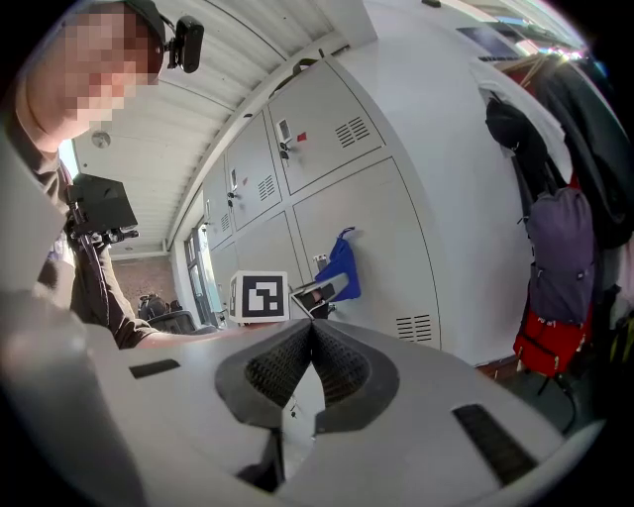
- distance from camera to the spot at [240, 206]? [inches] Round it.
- 20 inches
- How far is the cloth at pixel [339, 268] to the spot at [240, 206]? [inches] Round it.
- 18 inches
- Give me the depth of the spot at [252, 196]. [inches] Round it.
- 19 inches
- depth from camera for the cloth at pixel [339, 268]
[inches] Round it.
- 11 inches
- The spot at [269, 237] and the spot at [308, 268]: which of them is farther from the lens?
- the spot at [269, 237]
